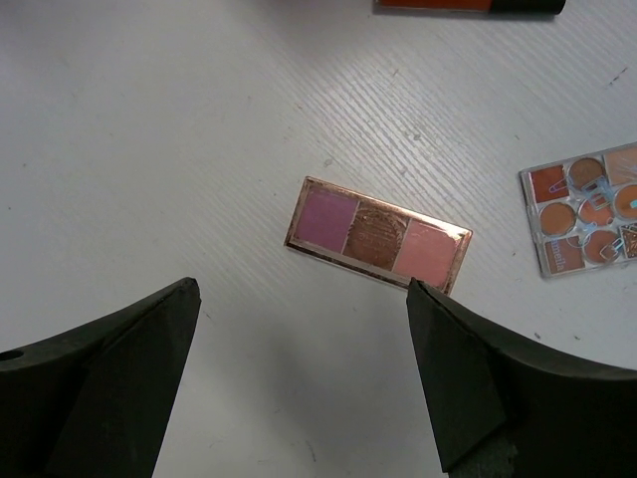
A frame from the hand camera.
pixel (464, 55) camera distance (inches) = 9.0
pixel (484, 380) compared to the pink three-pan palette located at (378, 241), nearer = pixel (484, 380)
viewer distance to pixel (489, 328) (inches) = 3.8
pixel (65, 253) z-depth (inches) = 10.9
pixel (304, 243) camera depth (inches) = 9.7
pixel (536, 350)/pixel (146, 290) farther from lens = pixel (146, 290)
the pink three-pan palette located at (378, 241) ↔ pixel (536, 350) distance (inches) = 6.3
